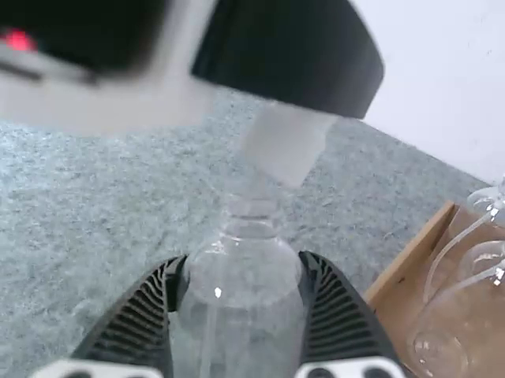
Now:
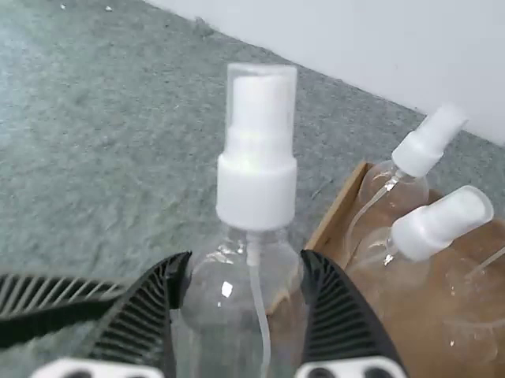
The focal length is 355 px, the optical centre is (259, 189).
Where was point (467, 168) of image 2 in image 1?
out of view
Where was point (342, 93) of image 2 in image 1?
[416, 156]
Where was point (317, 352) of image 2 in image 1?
on the gripper
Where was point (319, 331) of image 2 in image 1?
on the gripper
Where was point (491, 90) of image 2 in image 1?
out of view
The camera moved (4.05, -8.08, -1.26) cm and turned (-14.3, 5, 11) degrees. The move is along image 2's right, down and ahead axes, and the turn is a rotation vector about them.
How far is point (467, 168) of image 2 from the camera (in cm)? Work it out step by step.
In image 1: out of view, so can't triangulate
Estimated depth ≈ 48.9 cm
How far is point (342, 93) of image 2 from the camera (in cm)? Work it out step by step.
In image 1: (416, 156)
Lens distortion: small
With the camera's turn undone = (416, 156) rotated by (14.3, -5, -11) degrees = (371, 38)
Parallax in y = 38 - 93 = -55 px
Pixels from centre = 38 - 189 = -151 px
Depth = (focal length * move down - pixels from centre * move ahead) / parallax = (355 * (-8.08) - (-151) * (-1.26)) / (-55) = (-2868.4 - 190.26) / (-55) = -3058.66 / (-55) = 55.6 cm
